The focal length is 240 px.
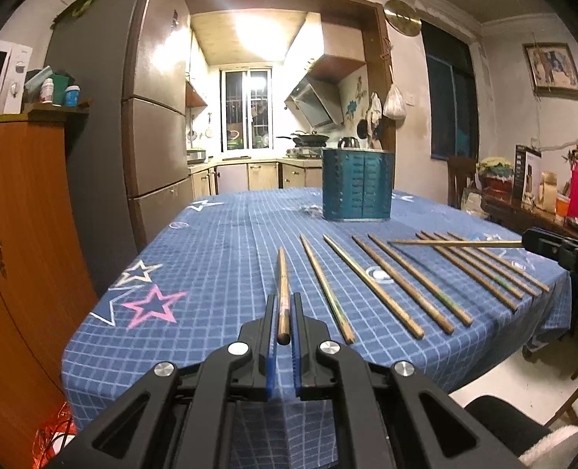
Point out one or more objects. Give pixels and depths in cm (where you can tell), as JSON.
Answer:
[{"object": "blue checked tablecloth", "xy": [220, 237], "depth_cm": 38.7}, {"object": "orange wooden cabinet", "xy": [14, 237]}, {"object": "teal slotted utensil holder", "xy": [356, 184], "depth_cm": 43.6}, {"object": "cluttered side table", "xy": [535, 205]}, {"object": "grey fridge", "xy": [154, 135], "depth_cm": 74.8}]

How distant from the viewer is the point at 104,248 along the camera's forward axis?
69.5cm

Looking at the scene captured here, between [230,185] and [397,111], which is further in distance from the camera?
[230,185]

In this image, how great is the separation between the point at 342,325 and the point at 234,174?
119.06 inches

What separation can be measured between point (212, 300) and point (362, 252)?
203 mm

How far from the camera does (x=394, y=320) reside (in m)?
0.178

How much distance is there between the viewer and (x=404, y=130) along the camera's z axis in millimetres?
1414

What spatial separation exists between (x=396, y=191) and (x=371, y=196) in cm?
48.3

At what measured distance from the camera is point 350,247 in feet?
1.087

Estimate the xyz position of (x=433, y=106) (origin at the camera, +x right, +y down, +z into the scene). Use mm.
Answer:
(1134, -1020, 1433)

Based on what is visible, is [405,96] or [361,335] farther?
[405,96]

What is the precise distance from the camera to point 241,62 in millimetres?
2832

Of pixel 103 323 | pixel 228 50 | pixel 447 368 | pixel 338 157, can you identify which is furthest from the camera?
pixel 228 50

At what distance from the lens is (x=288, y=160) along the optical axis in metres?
2.200

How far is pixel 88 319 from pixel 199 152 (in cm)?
308.6

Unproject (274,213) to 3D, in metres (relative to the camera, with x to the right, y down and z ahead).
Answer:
(-0.030, -0.045, 0.507)

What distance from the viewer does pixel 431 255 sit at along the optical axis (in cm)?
29.6

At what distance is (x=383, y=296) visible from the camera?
206 millimetres
